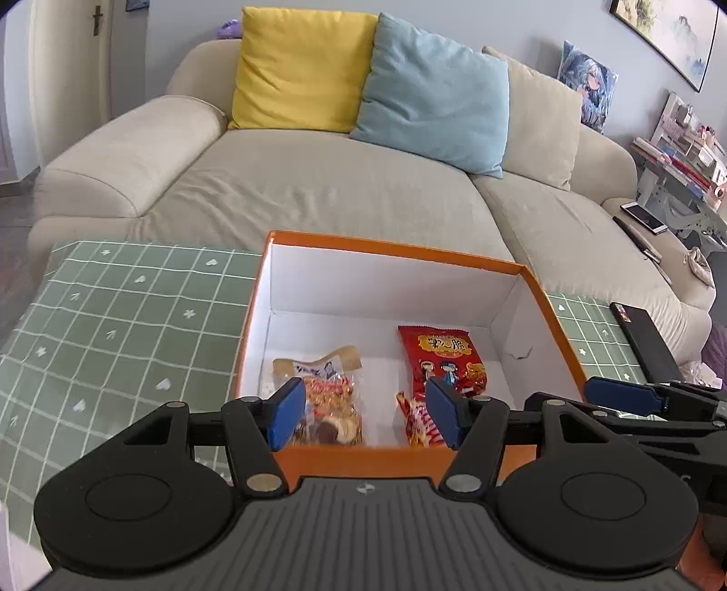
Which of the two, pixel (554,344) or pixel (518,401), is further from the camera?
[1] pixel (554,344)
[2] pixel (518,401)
2

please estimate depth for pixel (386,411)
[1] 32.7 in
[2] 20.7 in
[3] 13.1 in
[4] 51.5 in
3

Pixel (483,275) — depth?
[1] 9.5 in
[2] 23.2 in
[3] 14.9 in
3

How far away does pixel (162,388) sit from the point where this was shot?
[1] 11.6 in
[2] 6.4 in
1

